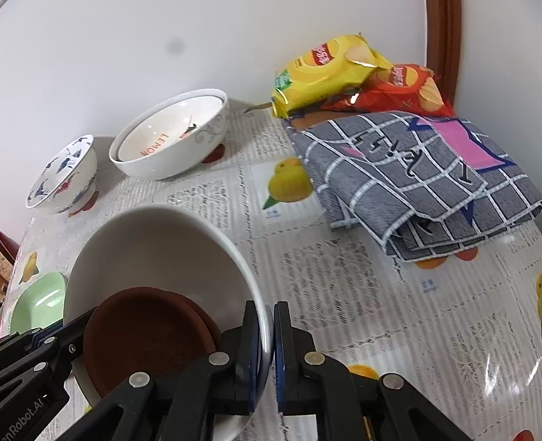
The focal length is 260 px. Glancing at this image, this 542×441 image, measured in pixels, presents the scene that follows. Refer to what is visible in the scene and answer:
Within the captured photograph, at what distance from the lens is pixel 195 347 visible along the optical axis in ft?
0.333

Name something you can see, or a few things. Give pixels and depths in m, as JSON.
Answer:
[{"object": "brown saucers", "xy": [145, 334], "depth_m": 0.103}]

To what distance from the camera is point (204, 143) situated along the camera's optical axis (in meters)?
0.299

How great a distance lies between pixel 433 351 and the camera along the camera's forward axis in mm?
152

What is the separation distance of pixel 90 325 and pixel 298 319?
152 millimetres

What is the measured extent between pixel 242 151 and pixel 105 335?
0.299 metres

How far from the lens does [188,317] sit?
4.05 inches

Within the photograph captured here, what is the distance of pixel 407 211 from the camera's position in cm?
15.8

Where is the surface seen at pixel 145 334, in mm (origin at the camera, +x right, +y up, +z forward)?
(-61, -54, 103)

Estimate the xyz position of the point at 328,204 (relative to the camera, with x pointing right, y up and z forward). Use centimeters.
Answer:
(5.3, 1.5, 23.0)

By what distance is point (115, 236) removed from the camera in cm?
12.2

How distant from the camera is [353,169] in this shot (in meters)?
0.203

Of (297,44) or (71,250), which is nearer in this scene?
(71,250)

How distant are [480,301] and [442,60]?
48.0cm

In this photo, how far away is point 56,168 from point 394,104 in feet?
2.020

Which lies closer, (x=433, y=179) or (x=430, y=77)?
(x=433, y=179)

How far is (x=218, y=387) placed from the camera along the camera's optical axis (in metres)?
0.063

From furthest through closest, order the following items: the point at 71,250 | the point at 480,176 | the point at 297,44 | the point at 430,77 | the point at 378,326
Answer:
the point at 297,44
the point at 71,250
the point at 430,77
the point at 480,176
the point at 378,326
